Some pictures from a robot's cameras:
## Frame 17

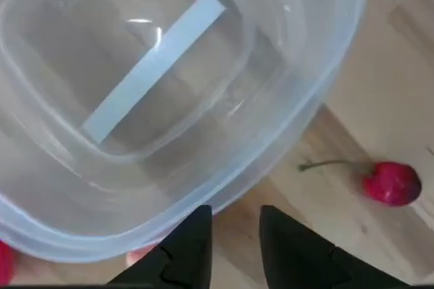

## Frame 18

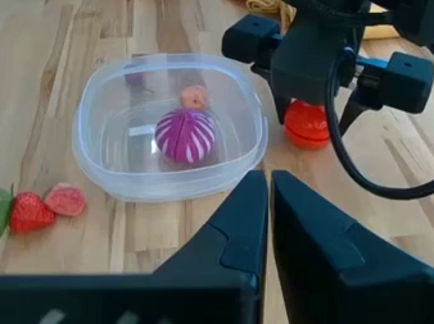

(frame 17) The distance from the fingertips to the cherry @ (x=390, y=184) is 3 inches.
